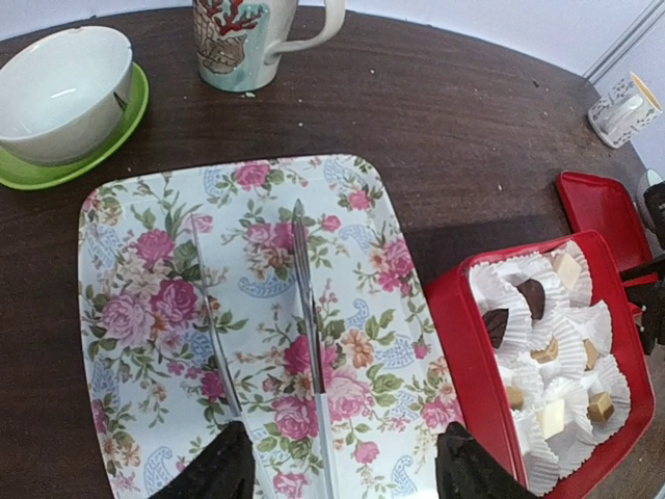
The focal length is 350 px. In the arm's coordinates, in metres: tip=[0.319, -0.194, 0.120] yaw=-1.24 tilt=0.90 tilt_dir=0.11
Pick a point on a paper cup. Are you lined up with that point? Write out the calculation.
Paper cup: at (541, 462)
Where the gripper would land if lowered straight down: (293, 424)
Offset right in the image ≈ 0.177 m
Offset up in the image ≈ -0.041 m
Image right, in the arm's axes = (cos(yaw), sin(yaw)) = (cos(-1.24), sin(-1.24)) = (0.325, -0.946)
Image up, in the arm's axes = (-sin(yaw), cos(yaw)) = (0.946, 0.325)
Move = offset right · image right + offset up · image up = 0.177 · (0.325, -0.946) + (-0.041) · (0.946, 0.325) = (0.019, -0.181) m
Goal = tip + move = (0.319, -0.194) + (0.019, -0.181) = (0.338, -0.375) m
Length of the move = √(0.019² + (-0.181)²) = 0.182 m
Lined up (within 0.02 m)? 0.182 ≥ 0.02, so no
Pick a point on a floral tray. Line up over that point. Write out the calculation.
Floral tray: at (158, 400)
Where the gripper would land if lowered straight down: (293, 424)
Offset right in the image ≈ -0.079 m
Offset up in the image ≈ 0.006 m
Image right, in the arm's axes = (cos(yaw), sin(yaw)) = (cos(-1.24), sin(-1.24)) = (0.325, -0.946)
Image up, in the arm's axes = (-sin(yaw), cos(yaw)) = (0.946, 0.325)
Move = offset right · image right + offset up · image up = -0.079 · (0.325, -0.946) + 0.006 · (0.946, 0.325) = (-0.020, 0.077) m
Goal = tip + move = (0.319, -0.194) + (-0.020, 0.077) = (0.299, -0.117) m
Length of the move = √((-0.020)² + 0.077²) = 0.080 m
Lined up to begin with (within 0.02 m)? 0.080 ≥ 0.02, so no
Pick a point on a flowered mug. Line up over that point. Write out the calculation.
Flowered mug: at (241, 33)
Where the gripper would land if lowered straight down: (293, 424)
Offset right in the image ≈ -0.070 m
Offset up in the image ≈ 0.247 m
Image right, in the arm's axes = (cos(yaw), sin(yaw)) = (cos(-1.24), sin(-1.24)) = (0.325, -0.946)
Image up, in the arm's axes = (-sin(yaw), cos(yaw)) = (0.946, 0.325)
Move = offset right · image right + offset up · image up = -0.070 · (0.325, -0.946) + 0.247 · (0.946, 0.325) = (0.211, 0.146) m
Goal = tip + move = (0.319, -0.194) + (0.211, 0.146) = (0.530, -0.048) m
Length of the move = √(0.211² + 0.146²) = 0.257 m
Lined up to begin with (within 0.02 m)? 0.257 ≥ 0.02, so no
